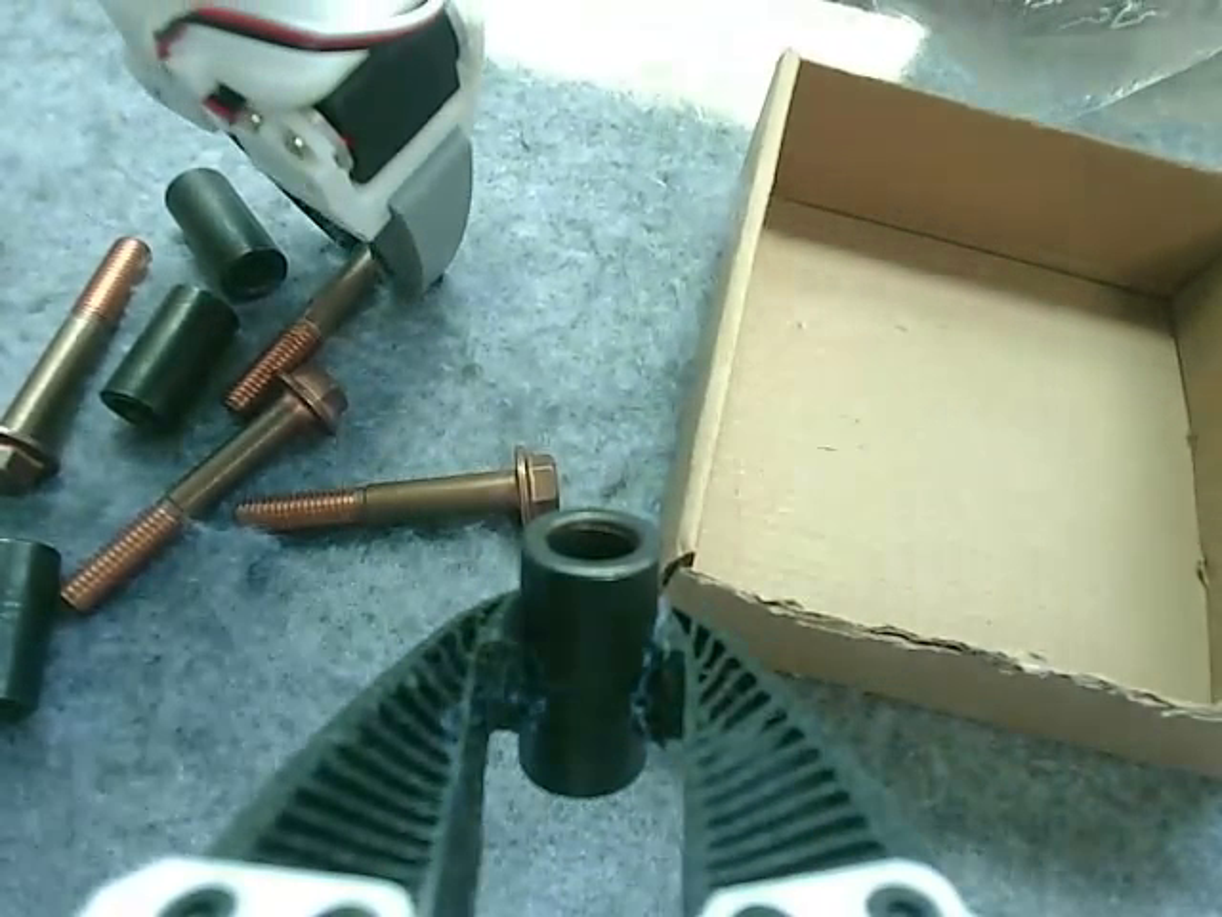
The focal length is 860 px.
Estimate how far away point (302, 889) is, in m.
0.071
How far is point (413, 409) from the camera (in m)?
0.224
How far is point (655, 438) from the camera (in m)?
0.230
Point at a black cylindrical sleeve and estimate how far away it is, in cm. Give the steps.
Position in the image: (587, 639)
Endpoints: (589, 511), (589, 795)
Size in pixels = 795 - 511 = 284 px
Real size ~ 3.9 cm
Distance from the camera = focal length * real size / size in pixels = 860 * 3.9 / 284 = 11.8 cm
